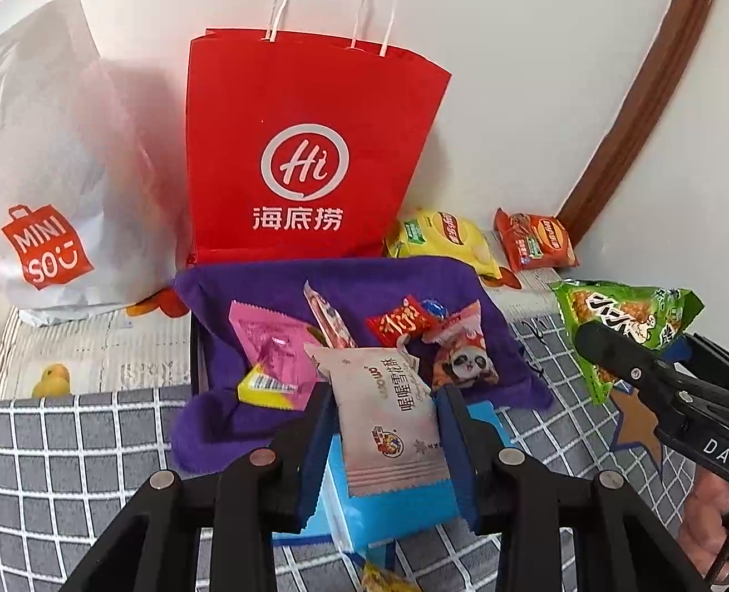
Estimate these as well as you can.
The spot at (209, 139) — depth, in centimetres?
It's 25.6 centimetres away.
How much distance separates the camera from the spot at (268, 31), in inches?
Maybe 10.2 inches.
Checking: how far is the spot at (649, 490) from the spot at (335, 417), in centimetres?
My estimate is 46.6 centimetres.
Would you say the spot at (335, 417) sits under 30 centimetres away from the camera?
Yep.
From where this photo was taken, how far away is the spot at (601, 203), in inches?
22.3 inches or so.
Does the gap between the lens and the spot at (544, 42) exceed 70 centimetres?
Nope.
